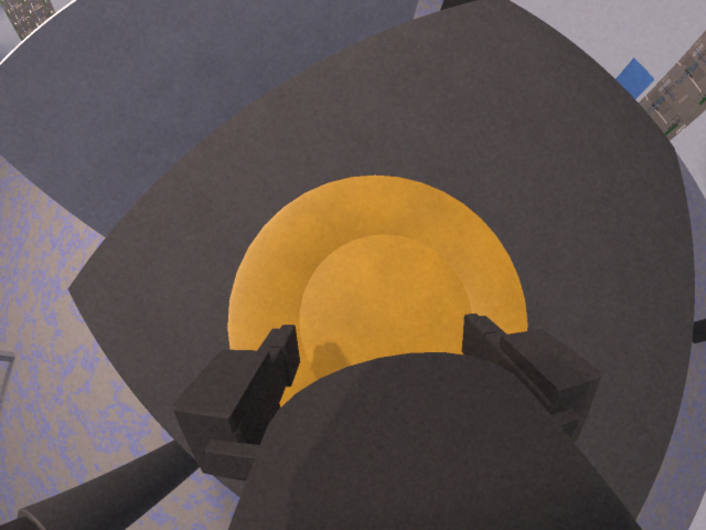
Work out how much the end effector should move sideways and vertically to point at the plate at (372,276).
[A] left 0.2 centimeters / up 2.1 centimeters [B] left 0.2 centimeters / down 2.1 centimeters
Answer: [A] left 0.2 centimeters / up 2.1 centimeters
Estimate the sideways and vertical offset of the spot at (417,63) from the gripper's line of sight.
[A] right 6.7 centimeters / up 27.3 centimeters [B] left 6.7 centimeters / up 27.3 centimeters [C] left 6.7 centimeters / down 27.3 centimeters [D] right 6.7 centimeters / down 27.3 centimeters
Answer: [A] right 6.7 centimeters / up 27.3 centimeters
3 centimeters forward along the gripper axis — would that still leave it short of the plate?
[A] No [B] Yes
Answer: [B] Yes
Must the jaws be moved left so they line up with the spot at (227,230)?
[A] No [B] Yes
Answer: [B] Yes
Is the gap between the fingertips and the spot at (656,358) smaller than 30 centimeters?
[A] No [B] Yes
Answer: [A] No
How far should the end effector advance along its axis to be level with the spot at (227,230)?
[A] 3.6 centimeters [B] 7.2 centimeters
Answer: [B] 7.2 centimeters
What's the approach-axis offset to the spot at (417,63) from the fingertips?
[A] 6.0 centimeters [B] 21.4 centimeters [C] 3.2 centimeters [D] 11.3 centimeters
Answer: [B] 21.4 centimeters
